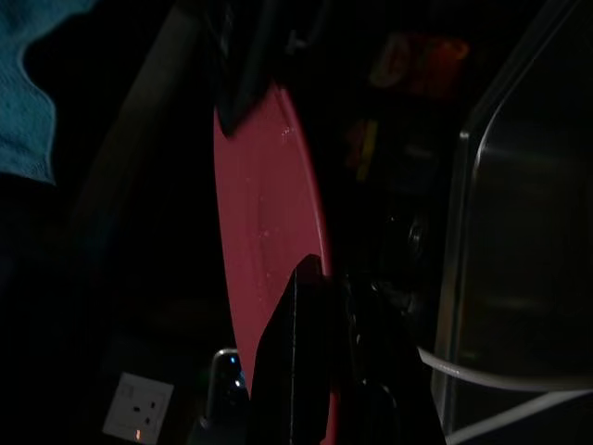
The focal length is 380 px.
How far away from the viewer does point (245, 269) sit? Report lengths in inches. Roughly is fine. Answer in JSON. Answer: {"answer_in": 9}
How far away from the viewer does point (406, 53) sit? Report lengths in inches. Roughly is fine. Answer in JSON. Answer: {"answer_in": 22}
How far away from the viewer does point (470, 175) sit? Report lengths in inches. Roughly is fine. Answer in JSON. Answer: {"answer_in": 21}
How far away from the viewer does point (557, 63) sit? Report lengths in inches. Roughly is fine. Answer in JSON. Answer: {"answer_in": 15}
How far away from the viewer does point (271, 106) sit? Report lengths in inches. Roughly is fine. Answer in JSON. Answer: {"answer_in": 5}
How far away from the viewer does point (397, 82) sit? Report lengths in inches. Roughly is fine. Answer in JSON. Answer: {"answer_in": 22}
